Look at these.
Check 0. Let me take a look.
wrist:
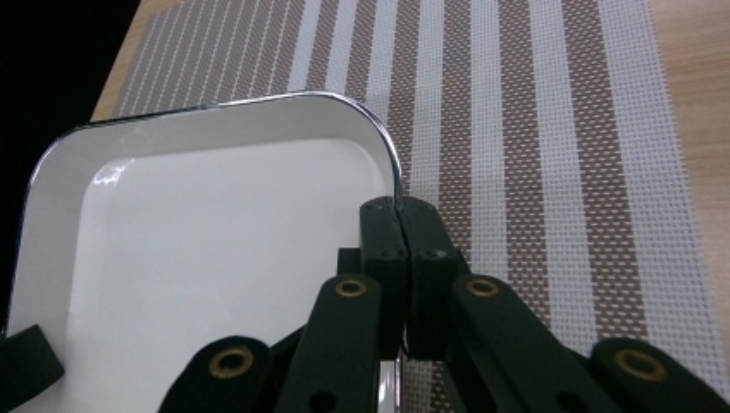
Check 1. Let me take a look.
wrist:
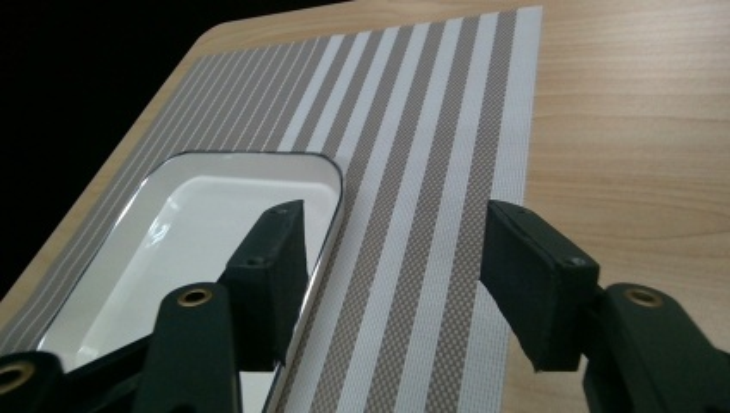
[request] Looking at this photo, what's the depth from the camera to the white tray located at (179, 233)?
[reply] 23.2cm
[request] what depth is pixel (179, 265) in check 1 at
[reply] 21.8cm
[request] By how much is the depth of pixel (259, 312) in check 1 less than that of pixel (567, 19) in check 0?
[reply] 6.4cm
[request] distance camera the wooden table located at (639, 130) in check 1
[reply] 16.5cm
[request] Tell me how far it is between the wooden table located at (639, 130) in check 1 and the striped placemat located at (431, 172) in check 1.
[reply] 9.4cm
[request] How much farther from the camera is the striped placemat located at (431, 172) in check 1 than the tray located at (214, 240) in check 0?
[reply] 4.8cm
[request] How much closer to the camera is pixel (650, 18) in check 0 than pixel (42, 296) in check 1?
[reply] 12.2cm
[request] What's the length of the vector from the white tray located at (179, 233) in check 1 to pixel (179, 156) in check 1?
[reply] 5.1cm
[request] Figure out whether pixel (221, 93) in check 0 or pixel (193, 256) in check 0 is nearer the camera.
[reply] Pixel (193, 256) in check 0
